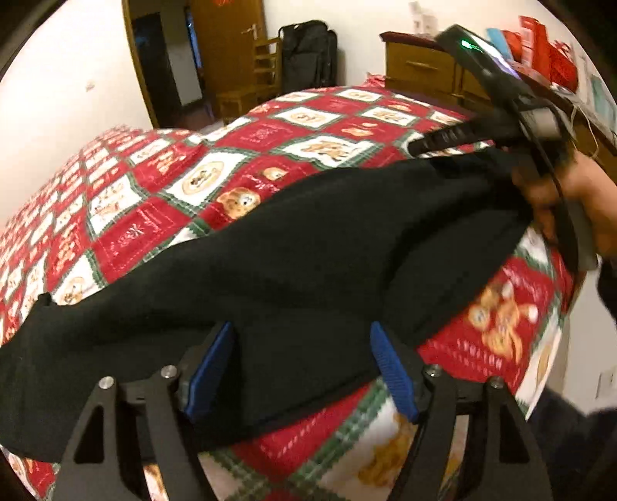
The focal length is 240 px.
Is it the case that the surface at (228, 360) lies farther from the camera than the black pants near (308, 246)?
no

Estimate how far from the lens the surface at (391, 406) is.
about 3.7 inches

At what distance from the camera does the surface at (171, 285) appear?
about 4.6 inches

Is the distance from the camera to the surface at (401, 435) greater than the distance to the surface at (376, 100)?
no

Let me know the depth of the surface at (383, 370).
about 3.7 inches

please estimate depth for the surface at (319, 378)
about 4.0 inches

